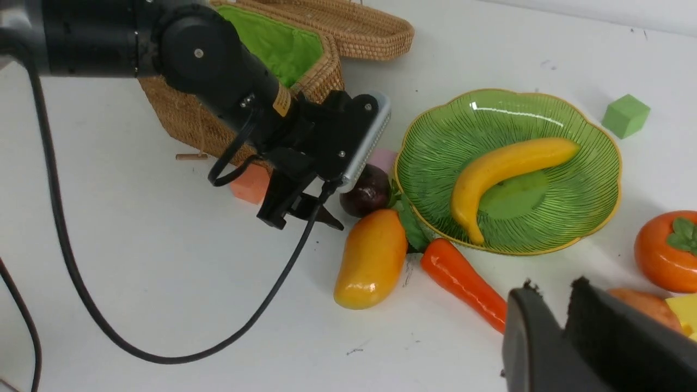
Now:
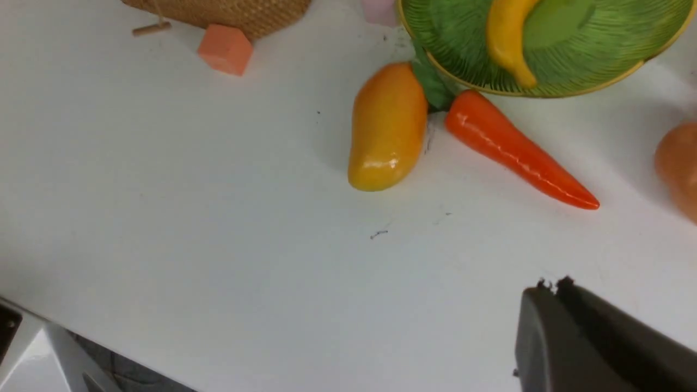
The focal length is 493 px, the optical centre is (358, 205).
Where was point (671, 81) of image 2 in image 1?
[603, 258]
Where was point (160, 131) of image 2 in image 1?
[176, 237]
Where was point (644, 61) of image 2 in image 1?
[580, 238]
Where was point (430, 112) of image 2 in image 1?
[409, 251]
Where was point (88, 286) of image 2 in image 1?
[71, 364]
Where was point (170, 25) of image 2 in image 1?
[207, 156]
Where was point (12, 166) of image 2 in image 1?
[33, 247]
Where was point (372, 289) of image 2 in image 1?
out of view
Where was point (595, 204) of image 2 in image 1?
hidden
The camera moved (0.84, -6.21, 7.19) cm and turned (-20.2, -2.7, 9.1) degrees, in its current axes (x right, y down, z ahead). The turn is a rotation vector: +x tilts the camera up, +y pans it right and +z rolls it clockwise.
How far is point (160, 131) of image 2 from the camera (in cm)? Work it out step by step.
In image 1: (176, 237)
Lens distortion: small
Corrected for the turn = (176, 237) rotated by (20.2, 2.7, -9.1) degrees = (190, 89)
Parallax in y = 89 - 131 = -42 px
Pixels from centre = 89 - 205 = -116 px
Depth = (focal length × move down - pixels from centre × move ahead) / parallax = (493 × (-6.21) - (-116) × 7.19) / (-42) = (-3061.53 - (-834.04)) / (-42) = -2227.49 / (-42) = 53.0 cm
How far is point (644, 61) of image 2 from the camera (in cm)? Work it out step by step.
In image 1: (580, 238)
Lens distortion: small
Corrected for the turn = (580, 238) rotated by (20.2, 2.7, -9.1) degrees = (610, 18)
Parallax in y = 18 - 61 = -43 px
Pixels from centre = 18 - 205 = -187 px
Depth = (focal length × move down - pixels from centre × move ahead) / parallax = (493 × (-6.21) - (-187) × 7.19) / (-43) = (-3061.53 - (-1344.53)) / (-43) = -1717 / (-43) = 39.9 cm
